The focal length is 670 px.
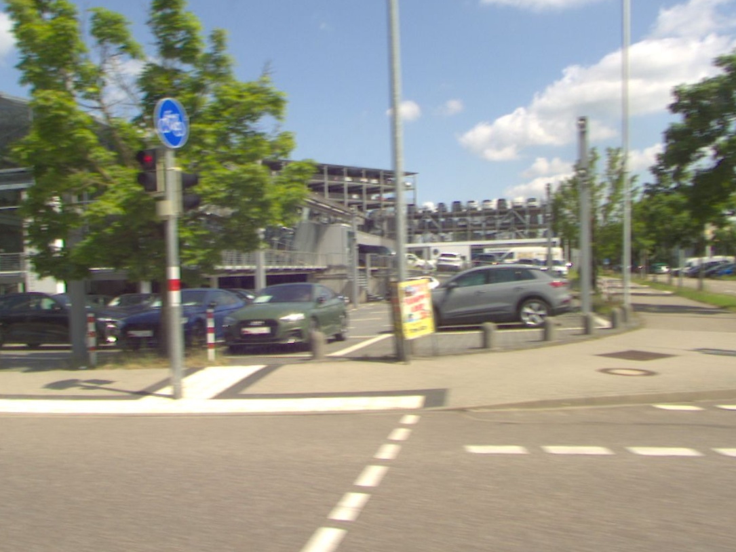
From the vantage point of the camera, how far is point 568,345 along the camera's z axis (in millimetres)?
13253

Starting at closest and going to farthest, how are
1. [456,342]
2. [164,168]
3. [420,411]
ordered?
[420,411]
[164,168]
[456,342]

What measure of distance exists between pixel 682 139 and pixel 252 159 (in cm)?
1604

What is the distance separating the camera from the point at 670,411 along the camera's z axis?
25.3 ft

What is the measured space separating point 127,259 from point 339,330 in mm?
6173

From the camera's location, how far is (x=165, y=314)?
11.9m

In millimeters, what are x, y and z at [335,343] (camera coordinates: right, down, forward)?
(-794, 1526, 15647)

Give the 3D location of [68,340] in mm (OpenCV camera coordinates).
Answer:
(-7390, 1519, 15662)

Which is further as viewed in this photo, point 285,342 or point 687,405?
point 285,342

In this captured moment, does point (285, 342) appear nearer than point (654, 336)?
Yes

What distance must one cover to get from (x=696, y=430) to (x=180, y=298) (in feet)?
19.2

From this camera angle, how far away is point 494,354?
12129mm

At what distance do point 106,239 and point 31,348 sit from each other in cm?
738

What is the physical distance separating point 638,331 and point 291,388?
10.1 metres

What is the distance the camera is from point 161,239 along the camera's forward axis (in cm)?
1185

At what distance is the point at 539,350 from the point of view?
491 inches

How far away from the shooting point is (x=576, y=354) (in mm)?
12160

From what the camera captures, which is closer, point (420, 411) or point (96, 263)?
point (420, 411)

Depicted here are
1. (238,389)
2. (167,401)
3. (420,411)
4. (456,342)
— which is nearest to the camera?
(420,411)

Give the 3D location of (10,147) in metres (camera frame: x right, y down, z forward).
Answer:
(-6.12, -2.13, 10.87)

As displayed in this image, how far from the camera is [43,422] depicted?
718 cm

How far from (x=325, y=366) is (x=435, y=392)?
8.25ft

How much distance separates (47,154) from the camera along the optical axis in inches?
419
